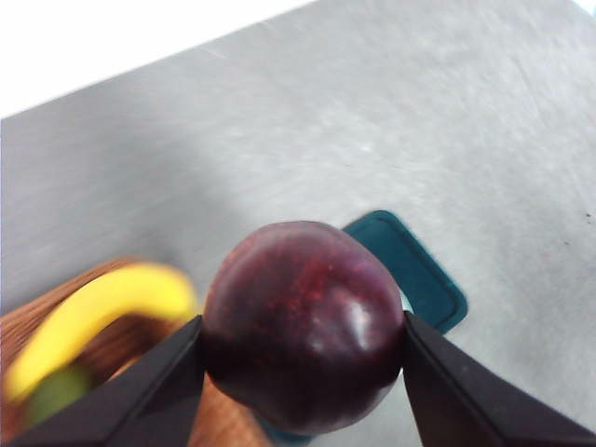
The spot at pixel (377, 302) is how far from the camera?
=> 104mm, roughly.
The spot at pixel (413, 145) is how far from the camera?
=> 594mm, roughly.
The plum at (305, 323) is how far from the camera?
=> 98mm, roughly.
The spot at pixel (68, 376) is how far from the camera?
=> 361mm, roughly.
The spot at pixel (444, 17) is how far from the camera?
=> 724mm, roughly.
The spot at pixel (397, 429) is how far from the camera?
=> 430mm, roughly.
